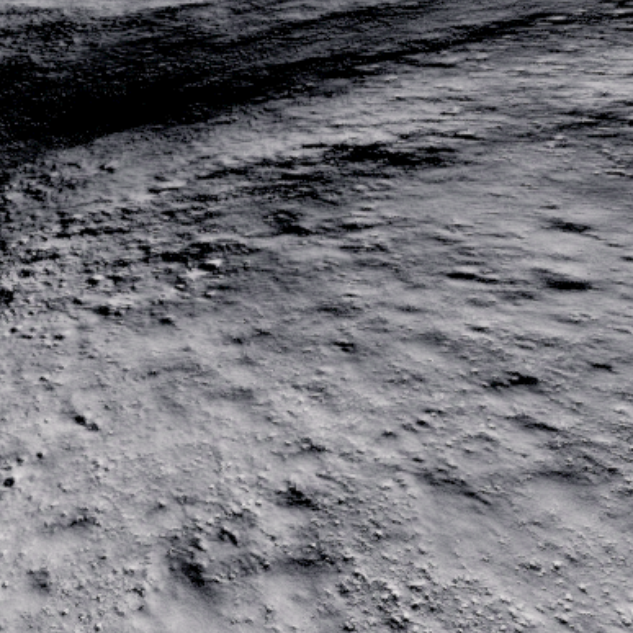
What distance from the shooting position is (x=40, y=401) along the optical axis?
1233 cm

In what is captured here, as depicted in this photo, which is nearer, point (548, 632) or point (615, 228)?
point (548, 632)

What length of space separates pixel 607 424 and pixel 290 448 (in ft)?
17.2

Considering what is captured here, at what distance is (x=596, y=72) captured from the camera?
26.0 metres

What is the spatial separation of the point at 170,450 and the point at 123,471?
3.11ft

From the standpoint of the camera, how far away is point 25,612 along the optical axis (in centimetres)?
767

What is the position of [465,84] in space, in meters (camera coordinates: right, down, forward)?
(7.92, -12.65, 28.43)

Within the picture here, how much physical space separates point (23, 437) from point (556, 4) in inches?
1744

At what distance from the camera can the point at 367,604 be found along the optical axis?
7280mm

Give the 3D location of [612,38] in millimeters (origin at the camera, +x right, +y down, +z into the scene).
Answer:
(16432, -15737, 30291)

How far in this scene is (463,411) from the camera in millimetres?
9969

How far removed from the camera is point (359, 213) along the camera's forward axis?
60.1 feet

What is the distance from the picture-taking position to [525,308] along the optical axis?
40.4 feet

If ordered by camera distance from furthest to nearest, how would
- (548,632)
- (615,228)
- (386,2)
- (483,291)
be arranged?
(386,2)
(615,228)
(483,291)
(548,632)

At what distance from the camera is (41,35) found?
209 feet

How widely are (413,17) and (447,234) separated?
36871 mm

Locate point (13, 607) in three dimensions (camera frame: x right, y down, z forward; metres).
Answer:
(-4.55, 4.33, 7.76)

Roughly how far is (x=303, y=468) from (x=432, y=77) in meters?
28.0

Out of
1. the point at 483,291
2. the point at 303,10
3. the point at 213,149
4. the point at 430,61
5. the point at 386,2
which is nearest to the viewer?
the point at 483,291

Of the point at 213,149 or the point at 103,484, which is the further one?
the point at 213,149

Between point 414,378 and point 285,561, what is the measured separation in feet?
14.6

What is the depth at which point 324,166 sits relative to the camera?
23066 millimetres

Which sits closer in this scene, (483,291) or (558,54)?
(483,291)
